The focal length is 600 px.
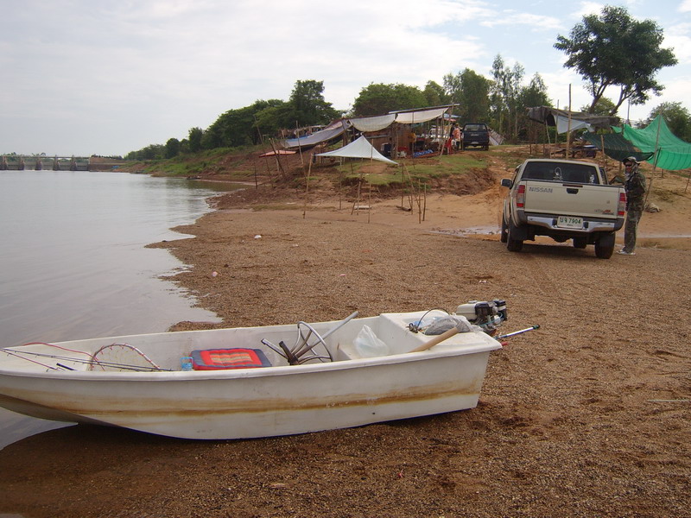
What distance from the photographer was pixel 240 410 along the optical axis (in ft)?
13.2

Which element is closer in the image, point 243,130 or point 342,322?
point 342,322

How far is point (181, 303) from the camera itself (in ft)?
28.2

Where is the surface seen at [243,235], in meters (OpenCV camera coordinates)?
(-2.63, -0.61, 15.36)

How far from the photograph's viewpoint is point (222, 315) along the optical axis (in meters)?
7.71

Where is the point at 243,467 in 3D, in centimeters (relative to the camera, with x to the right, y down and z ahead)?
(-66, 134, 385)

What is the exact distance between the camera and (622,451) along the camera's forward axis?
3.83 meters

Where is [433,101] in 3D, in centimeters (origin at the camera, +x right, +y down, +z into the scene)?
(912, -1639, 6222)

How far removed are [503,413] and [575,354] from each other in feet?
5.33

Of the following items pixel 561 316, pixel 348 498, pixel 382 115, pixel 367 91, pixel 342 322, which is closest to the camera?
pixel 348 498

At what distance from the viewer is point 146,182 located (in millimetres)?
60625

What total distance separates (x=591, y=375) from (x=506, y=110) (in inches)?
2156

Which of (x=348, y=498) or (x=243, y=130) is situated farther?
(x=243, y=130)

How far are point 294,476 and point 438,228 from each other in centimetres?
1405

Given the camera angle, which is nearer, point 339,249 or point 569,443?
point 569,443

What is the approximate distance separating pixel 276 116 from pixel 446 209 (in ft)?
138

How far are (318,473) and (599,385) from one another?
2.61m

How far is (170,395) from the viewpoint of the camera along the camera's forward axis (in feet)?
12.8

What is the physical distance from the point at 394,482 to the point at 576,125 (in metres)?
24.0

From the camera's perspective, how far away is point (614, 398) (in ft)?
15.4

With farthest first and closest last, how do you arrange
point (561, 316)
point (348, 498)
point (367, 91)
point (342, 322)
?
point (367, 91) → point (561, 316) → point (342, 322) → point (348, 498)

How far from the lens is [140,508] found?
349cm

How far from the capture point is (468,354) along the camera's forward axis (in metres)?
4.27
